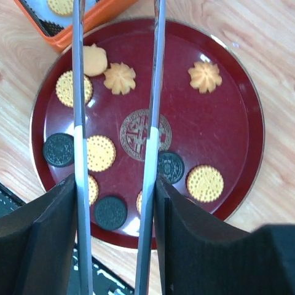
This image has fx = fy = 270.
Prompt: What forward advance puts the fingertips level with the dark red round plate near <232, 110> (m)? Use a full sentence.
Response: For the fingertips to be even with the dark red round plate near <232, 110>, the arm must advance 0.187 meters.

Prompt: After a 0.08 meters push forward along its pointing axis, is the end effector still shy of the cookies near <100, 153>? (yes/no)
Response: Yes

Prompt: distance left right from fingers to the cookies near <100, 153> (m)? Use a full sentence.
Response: Relative to the jaws, the side-to-side position of the cookies near <100, 153> is 0.031 meters to the left.

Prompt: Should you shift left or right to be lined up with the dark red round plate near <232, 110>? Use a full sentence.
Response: With the gripper as reference, the dark red round plate near <232, 110> sits to the right.

